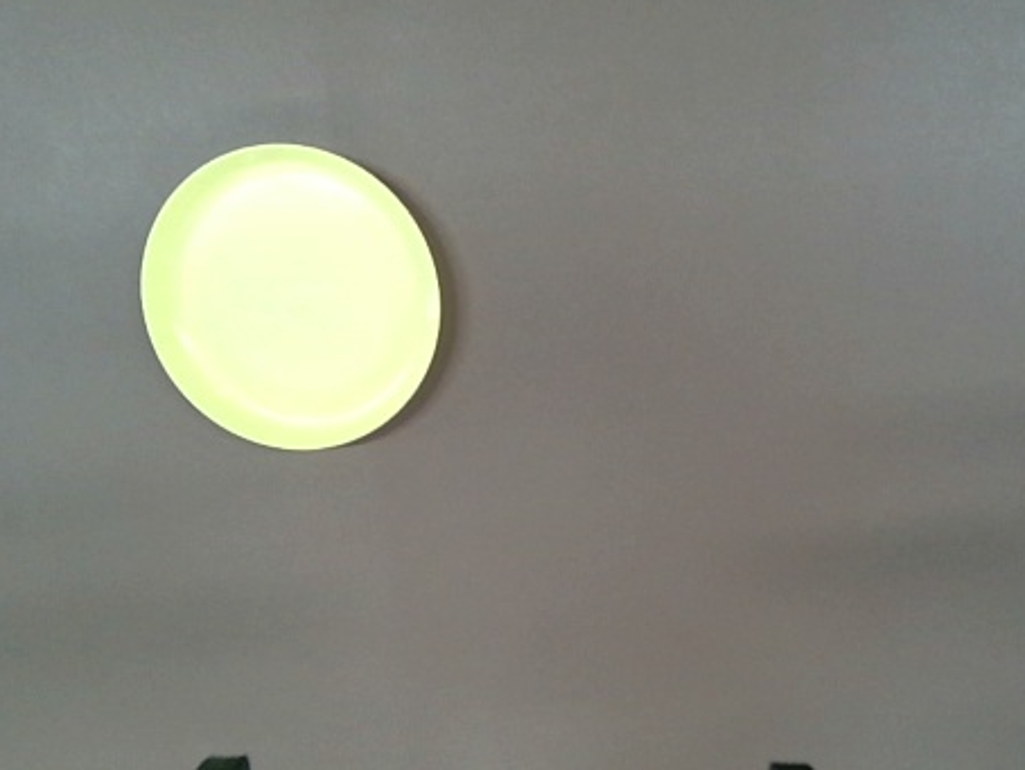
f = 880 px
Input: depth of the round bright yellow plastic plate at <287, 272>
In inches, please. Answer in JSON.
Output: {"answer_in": 21}
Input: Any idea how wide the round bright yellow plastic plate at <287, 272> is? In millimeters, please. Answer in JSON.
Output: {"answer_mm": 182}
